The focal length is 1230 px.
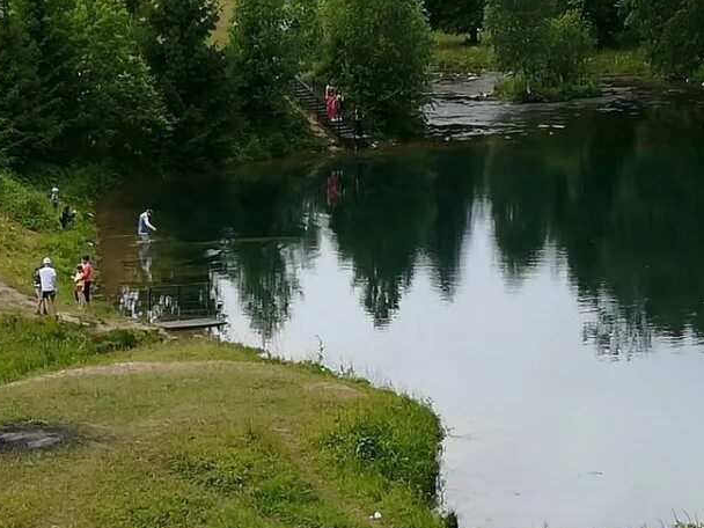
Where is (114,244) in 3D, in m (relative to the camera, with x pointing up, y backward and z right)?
(0.58, -36.76, -7.21)

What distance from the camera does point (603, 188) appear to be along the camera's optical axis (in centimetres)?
4608

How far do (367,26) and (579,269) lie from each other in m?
24.0

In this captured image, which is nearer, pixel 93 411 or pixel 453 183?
pixel 93 411

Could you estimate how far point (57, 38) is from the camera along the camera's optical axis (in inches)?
1727

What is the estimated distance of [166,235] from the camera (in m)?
38.4

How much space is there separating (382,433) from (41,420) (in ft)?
18.0

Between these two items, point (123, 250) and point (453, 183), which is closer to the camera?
point (123, 250)

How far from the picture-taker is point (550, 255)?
36906mm

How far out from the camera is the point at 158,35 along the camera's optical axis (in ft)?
165

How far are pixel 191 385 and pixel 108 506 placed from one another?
6.39 m

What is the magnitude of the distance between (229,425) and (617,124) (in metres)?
43.4

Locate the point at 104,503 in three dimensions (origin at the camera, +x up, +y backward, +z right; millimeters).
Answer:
(-3080, -15683, -3183)

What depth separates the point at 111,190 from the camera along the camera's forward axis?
4555 centimetres

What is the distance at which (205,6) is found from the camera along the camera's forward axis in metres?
50.4

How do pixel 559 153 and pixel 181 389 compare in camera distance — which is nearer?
pixel 181 389

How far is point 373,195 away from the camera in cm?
4591

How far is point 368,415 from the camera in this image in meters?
20.8

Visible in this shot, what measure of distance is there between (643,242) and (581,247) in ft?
6.01

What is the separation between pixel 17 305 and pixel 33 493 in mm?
12042

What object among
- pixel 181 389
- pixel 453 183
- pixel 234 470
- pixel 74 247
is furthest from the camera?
pixel 453 183

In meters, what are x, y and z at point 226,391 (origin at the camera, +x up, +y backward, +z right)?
(-2.25, -21.55, -2.21)

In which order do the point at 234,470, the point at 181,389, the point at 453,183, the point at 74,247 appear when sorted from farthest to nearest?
1. the point at 453,183
2. the point at 74,247
3. the point at 181,389
4. the point at 234,470
